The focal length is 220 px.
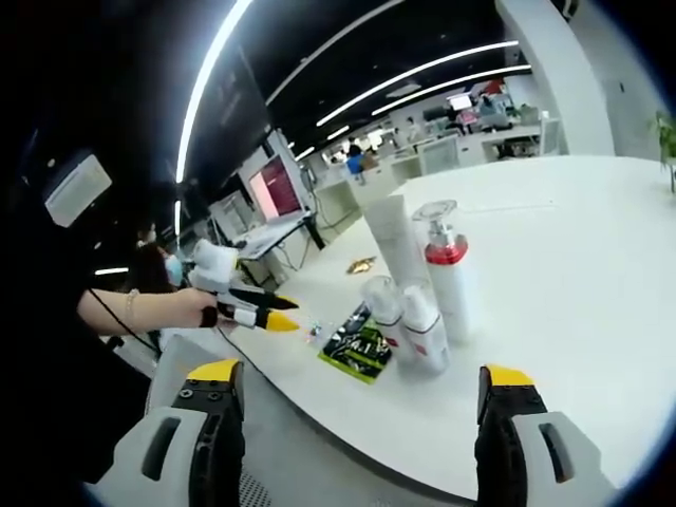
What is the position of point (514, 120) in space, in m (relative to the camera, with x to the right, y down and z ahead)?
(2.579, -2.270, 2.259)

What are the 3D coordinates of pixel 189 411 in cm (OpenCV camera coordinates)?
(-6.1, 5.6, 5.4)

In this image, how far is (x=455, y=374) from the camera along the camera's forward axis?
0.206 m

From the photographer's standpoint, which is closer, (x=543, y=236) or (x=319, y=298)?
(x=543, y=236)

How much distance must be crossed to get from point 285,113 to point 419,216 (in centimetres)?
489.5

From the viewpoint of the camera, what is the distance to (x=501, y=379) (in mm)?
73

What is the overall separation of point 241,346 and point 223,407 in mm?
467

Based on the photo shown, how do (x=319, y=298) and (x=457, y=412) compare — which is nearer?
(x=457, y=412)

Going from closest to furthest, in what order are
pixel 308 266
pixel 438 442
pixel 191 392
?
pixel 191 392 < pixel 438 442 < pixel 308 266

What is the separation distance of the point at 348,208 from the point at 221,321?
3666 mm

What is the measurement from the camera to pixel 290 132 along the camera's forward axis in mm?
4539

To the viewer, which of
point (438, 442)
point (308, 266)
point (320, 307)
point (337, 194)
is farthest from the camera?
point (337, 194)

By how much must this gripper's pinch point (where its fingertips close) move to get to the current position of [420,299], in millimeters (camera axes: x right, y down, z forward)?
(47, -26, 52)

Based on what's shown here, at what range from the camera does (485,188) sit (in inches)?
24.21

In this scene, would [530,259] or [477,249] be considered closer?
[530,259]

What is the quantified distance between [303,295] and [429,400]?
405 mm

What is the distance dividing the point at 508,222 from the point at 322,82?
4.287 m

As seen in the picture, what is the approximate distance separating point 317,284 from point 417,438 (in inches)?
17.35

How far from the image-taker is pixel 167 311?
0.257 meters

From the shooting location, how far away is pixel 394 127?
452.9 cm

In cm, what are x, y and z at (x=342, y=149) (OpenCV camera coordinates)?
(-21.4, -275.2, 484.6)

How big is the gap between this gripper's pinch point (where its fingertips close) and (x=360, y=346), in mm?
189

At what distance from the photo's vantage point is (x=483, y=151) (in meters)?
1.840

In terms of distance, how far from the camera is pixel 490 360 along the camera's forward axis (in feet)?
0.642

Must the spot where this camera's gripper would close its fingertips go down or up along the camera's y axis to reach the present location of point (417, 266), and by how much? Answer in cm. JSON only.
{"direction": "up", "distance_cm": 5.3}

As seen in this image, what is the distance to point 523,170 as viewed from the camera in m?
0.610

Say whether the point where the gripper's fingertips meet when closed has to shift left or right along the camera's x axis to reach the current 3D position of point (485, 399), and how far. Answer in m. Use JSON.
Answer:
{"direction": "right", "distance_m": 0.046}
